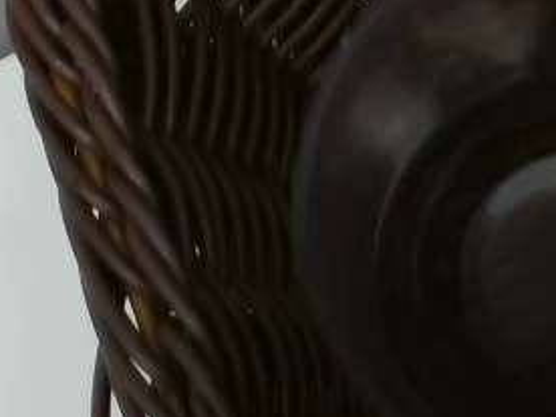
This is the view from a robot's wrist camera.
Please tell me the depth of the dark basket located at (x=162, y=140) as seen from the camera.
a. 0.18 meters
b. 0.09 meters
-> a. 0.18 meters
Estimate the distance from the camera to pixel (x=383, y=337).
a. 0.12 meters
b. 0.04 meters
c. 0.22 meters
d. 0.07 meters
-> c. 0.22 meters
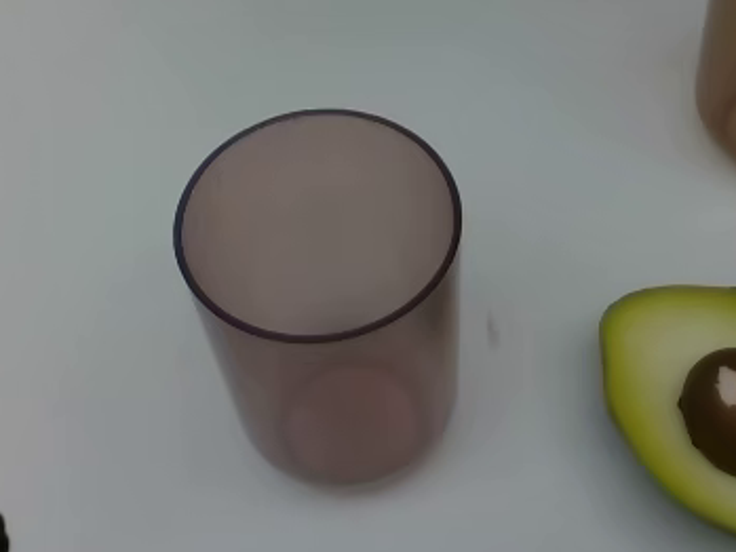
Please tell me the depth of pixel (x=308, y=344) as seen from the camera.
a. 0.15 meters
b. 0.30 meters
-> b. 0.30 meters
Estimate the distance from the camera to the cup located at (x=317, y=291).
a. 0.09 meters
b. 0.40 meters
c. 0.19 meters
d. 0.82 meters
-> b. 0.40 meters
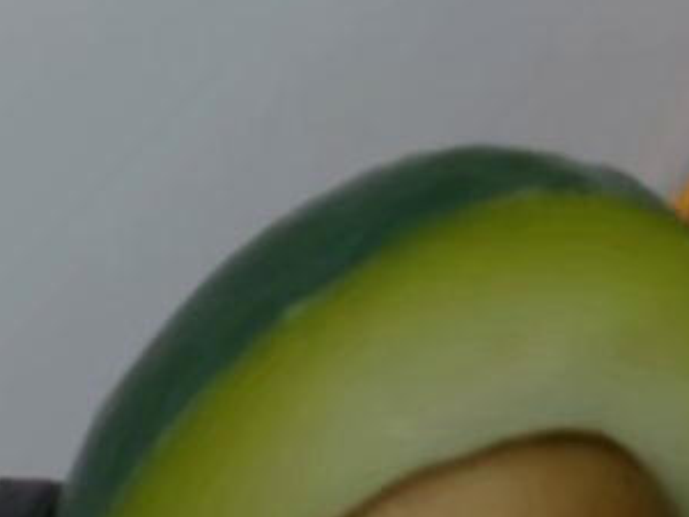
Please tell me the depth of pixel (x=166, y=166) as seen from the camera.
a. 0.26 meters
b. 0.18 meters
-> a. 0.26 meters
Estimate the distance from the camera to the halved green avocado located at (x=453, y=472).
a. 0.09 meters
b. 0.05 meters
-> a. 0.09 meters
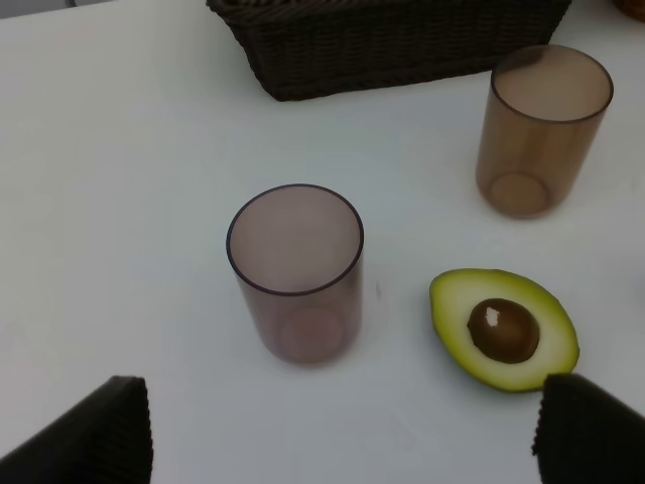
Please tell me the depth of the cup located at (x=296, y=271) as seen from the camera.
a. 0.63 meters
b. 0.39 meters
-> b. 0.39 meters
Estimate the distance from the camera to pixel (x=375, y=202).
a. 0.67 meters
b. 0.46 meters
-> b. 0.46 meters
